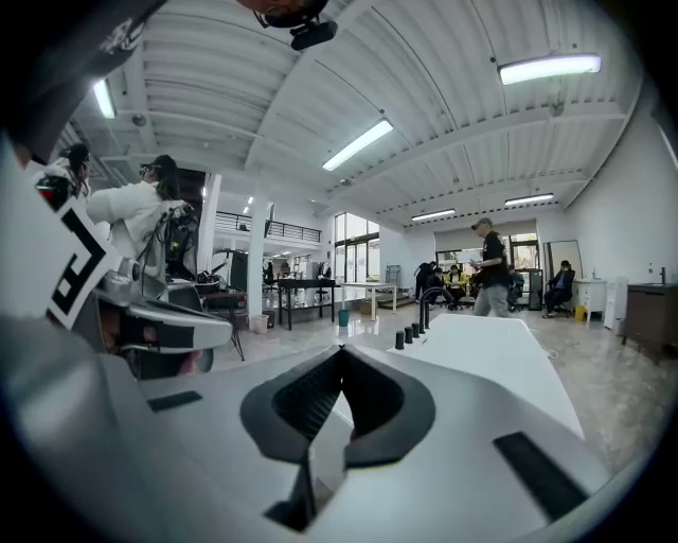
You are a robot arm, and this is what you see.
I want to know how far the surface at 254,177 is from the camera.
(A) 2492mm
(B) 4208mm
A

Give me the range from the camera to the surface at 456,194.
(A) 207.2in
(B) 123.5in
B

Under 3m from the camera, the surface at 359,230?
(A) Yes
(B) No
B

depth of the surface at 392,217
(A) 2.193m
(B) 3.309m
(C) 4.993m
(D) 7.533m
C

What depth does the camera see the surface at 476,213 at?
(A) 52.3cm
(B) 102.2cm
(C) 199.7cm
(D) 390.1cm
D

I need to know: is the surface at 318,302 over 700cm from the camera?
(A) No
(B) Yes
A

